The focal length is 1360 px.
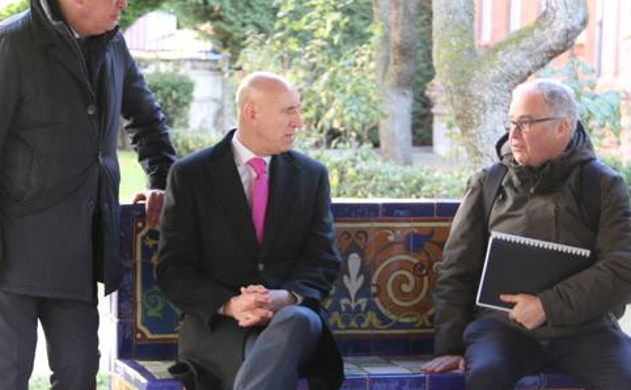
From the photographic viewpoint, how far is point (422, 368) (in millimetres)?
4897

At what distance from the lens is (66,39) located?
437 cm

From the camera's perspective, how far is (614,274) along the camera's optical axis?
474cm

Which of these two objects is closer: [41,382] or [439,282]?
[439,282]

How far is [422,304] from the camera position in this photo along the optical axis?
208 inches

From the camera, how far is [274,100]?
475 cm

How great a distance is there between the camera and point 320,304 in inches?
189

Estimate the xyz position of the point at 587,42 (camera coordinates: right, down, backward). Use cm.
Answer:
(427, -240, -2138)

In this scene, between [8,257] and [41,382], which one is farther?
[41,382]

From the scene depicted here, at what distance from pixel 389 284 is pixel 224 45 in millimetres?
19541

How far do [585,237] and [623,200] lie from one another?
0.61 feet

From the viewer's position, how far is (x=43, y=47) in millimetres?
4406

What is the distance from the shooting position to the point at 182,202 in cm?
471

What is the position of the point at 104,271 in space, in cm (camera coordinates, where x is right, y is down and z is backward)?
(-71, 26, -456)

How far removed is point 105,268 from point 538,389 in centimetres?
160

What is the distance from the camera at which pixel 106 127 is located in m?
4.57

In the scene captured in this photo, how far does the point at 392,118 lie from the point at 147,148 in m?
11.1

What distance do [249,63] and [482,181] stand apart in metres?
8.71

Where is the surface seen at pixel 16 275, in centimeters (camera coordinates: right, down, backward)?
(-96, 26, -437)

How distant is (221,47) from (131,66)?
19.4 metres
